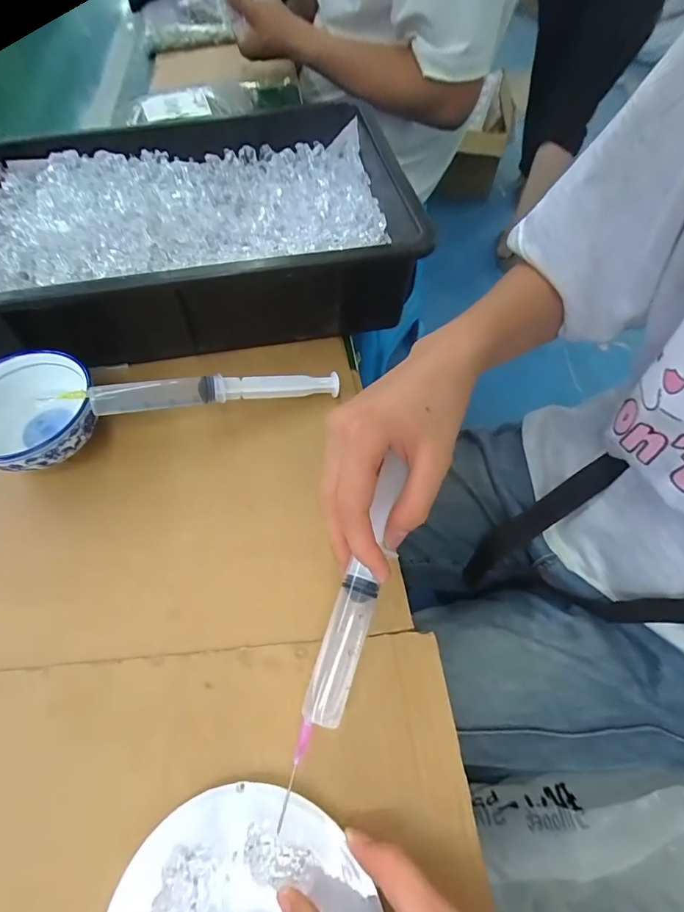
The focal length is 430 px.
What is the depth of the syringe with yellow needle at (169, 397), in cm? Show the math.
Endpoints: (41, 405), (339, 380)
Physical size ≈ 23.1 cm
Apparent size = √((339 − 41)² + (405 − 380)²) = 299 px
Distance = focal length × physical size ÷ apparent size = 430 × 23.1 ÷ 299 = 33.2 cm
